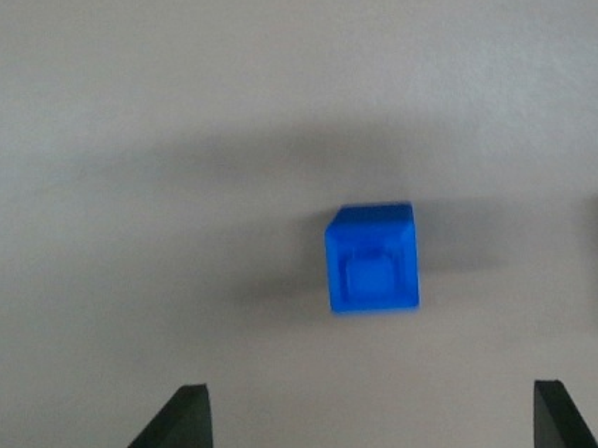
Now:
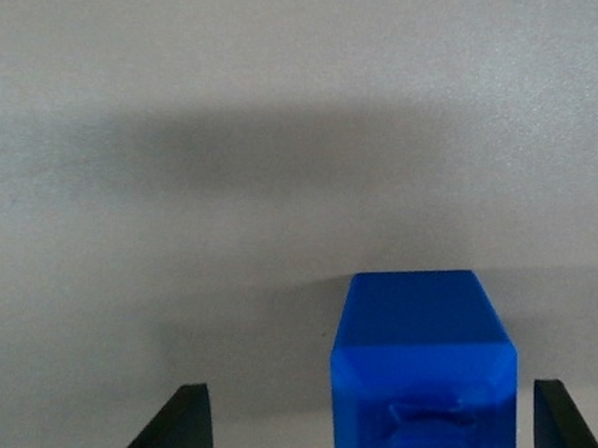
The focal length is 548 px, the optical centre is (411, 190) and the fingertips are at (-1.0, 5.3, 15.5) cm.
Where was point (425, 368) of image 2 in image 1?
[370, 232]
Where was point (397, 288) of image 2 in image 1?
[364, 209]
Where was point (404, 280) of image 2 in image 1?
[369, 206]
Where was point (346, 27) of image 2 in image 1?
[329, 64]
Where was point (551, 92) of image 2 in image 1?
[450, 96]
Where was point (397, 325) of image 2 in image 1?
[359, 218]
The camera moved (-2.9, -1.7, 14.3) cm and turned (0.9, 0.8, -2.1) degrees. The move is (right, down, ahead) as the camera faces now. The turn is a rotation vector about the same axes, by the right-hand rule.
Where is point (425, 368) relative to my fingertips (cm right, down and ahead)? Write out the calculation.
Match in image 1: (370, 232)
Lens distortion: small
Without the rotation = (370, 232) rotated by (-0.9, -0.8, 2.1) degrees = (361, 239)
Parallax in y = 239 − 368 = -129 px
Pixels from centre = 239 − 190 = 49 px
Depth = (focal length × move down − pixels from centre × move ahead) / parallax = (548 × (-1.7) − 49 × 14.3) / (-129) = (-931.6 − 700.7) / (-129) = -1632.3 / (-129) = 12.7 cm
Right of the camera = (x − centre x) × depth / focal length = (425 − 411) × 12.7 / 548 = 0.3 cm
Down from the camera = (y − centre y) × depth / focal length = (368 − 190) × 12.7 / 548 = 4.1 cm
From the fingertips = (right, down, depth) − fingertips = (0.3, 4.1, 12.7) − (-1.0, 5.3, 15.5) = (1.3, -1.2, -2.8) cm
Between the fingers? maybe
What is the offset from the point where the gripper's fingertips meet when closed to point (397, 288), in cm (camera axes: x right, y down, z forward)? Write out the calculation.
Match in image 1: (364, 209)
Lens distortion: small
Without the rotation = (364, 209) rotated by (-0.9, -0.8, 2.1) degrees = (355, 216)
Parallax in y = 216 − 288 = -72 px
Pixels from centre = 216 − 190 = 26 px
Depth = (focal length × move down − pixels from centre × move ahead) / parallax = (548 × (-1.7) − 26 × 14.3) / (-72) = (-931.6 − 371.8) / (-72) = -1303.4 / (-72) = 18.1 cm
Right of the camera = (x − centre x) × depth / focal length = (397 − 411) × 18.1 / 548 = -0.5 cm
Down from the camera = (y − centre y) × depth / focal length = (288 − 190) × 18.1 / 548 = 3.2 cm
From the fingertips = (right, down, depth) − fingertips = (-0.5, 3.2, 18.1) − (-1.0, 5.3, 15.5) = (0.5, -2.1, 2.6) cm
Between the fingers? no
